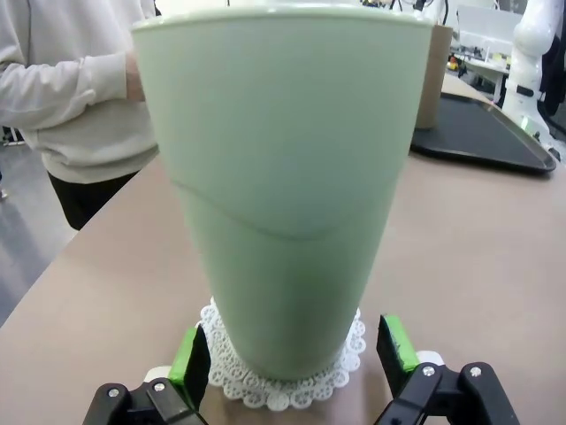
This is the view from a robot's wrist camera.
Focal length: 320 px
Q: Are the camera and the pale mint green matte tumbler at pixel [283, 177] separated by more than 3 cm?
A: Yes
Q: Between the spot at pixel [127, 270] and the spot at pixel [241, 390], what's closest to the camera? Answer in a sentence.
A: Comparing the spot at pixel [127, 270] and the spot at pixel [241, 390], the smaller distance from the camera belongs to the spot at pixel [241, 390].
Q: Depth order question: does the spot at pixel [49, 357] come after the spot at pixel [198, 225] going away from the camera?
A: Yes
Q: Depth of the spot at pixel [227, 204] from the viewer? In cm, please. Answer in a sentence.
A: From where the picture was taken, the spot at pixel [227, 204] is about 7.6 cm away.
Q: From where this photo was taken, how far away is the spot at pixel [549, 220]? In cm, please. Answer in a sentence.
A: From the viewpoint of this photo, the spot at pixel [549, 220] is 25.2 cm away.
